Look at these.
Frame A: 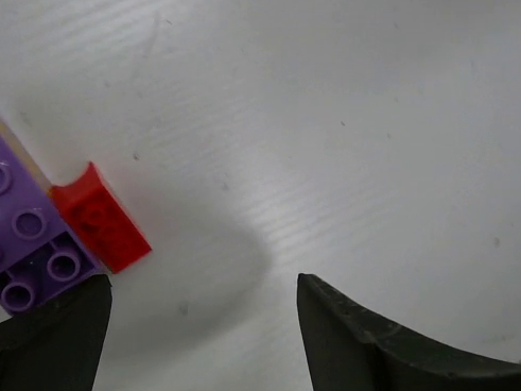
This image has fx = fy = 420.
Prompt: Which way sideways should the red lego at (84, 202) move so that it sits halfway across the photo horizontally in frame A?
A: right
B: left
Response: A: right

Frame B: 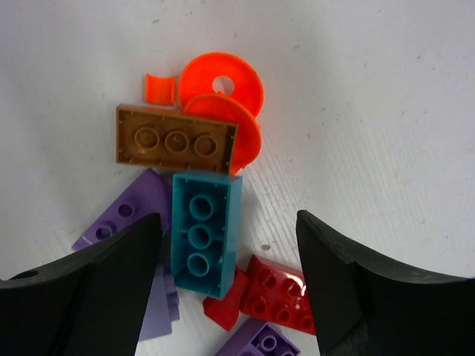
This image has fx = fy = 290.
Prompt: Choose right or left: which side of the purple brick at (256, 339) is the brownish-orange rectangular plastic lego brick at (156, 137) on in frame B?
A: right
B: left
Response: B: left

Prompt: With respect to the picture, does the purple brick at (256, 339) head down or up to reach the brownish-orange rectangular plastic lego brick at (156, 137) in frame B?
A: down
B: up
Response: B: up

